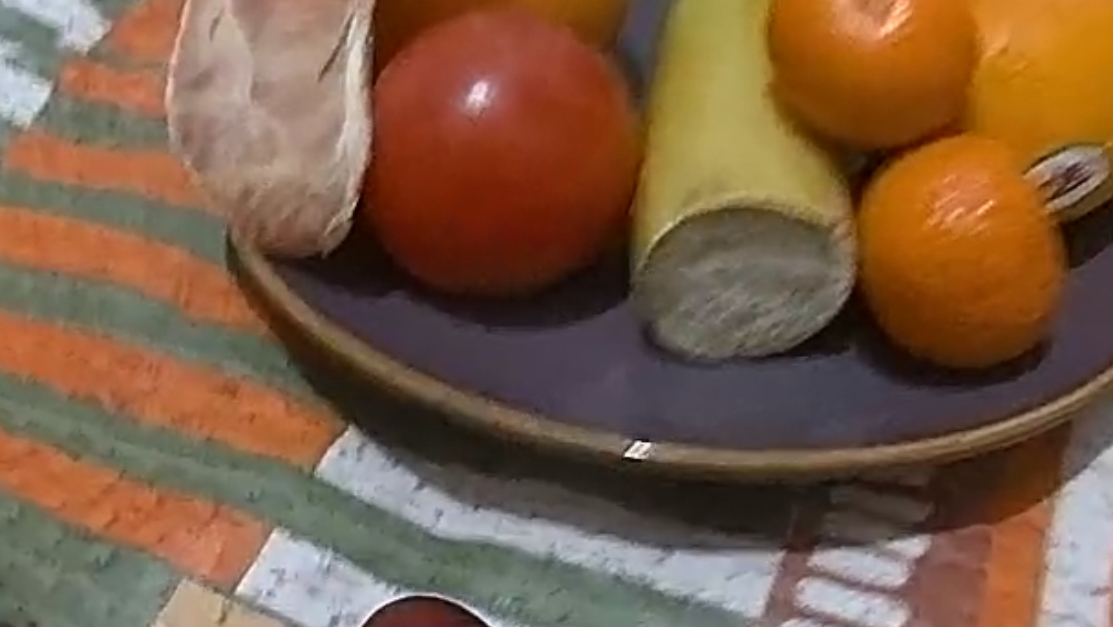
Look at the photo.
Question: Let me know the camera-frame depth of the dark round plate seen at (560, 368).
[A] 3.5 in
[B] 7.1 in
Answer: B

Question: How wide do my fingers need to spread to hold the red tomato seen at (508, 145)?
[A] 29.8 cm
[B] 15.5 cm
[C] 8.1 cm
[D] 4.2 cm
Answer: D

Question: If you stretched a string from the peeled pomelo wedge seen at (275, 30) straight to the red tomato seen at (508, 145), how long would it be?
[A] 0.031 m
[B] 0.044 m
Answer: B

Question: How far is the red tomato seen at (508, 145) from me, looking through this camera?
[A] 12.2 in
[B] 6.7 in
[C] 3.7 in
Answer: B

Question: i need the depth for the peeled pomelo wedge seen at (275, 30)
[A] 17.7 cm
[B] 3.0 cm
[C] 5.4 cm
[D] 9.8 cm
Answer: A

